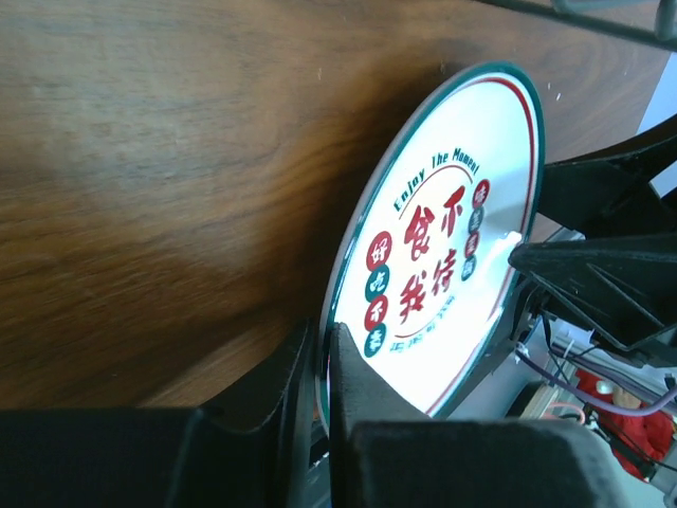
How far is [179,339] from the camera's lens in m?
0.129

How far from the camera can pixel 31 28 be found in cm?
7.4

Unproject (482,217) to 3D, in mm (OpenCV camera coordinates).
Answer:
(76, -22, 228)

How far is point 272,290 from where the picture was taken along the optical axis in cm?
15.2

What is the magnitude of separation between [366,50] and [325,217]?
0.060m

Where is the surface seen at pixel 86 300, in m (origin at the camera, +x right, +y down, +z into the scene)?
(-0.065, 0.011, 0.102)

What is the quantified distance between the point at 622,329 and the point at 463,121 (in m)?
0.147

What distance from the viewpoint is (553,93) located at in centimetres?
28.2

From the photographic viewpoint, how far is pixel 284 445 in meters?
0.075

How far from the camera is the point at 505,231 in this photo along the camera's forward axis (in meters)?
0.250

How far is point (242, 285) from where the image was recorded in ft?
0.458

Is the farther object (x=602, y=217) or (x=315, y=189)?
(x=602, y=217)

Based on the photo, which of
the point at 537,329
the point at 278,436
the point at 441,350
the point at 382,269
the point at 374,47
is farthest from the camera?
the point at 537,329

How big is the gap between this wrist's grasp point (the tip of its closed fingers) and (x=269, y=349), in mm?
30

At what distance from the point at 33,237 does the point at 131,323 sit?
36 mm

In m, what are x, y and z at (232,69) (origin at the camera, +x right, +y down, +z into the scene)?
(-0.029, -0.049, 0.106)

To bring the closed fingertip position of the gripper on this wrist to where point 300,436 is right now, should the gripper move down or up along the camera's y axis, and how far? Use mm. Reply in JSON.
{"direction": "down", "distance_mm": 21}

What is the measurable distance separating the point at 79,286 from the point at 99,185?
26 mm

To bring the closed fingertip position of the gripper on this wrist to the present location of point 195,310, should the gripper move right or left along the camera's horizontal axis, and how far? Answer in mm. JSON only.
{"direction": "left", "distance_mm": 39}

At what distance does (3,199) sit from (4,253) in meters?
0.012

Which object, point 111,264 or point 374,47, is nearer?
point 111,264

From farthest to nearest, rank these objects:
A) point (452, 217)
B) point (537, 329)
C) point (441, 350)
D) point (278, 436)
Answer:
point (537, 329) → point (441, 350) → point (452, 217) → point (278, 436)

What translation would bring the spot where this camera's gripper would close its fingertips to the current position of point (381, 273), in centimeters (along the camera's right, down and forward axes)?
(2.3, -1.8, 2.5)

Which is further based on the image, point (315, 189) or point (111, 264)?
point (315, 189)

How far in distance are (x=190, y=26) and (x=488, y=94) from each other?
0.406ft

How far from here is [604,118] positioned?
0.417 m

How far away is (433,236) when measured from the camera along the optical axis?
0.199 meters
